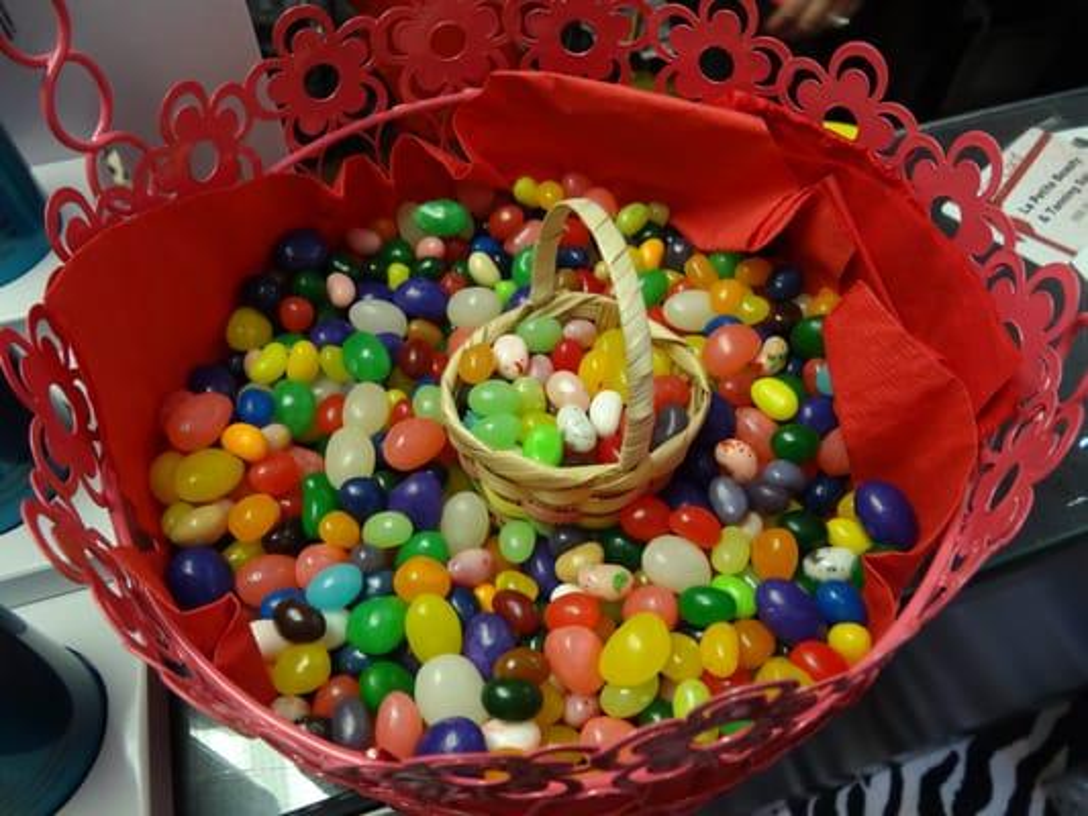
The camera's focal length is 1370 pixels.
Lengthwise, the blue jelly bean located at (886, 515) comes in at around 0.8in.
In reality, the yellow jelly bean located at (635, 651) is 0.6in wide.
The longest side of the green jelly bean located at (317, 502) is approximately 0.7in.
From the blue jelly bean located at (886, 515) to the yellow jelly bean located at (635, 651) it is 3.0in.
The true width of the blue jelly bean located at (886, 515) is 0.5in.
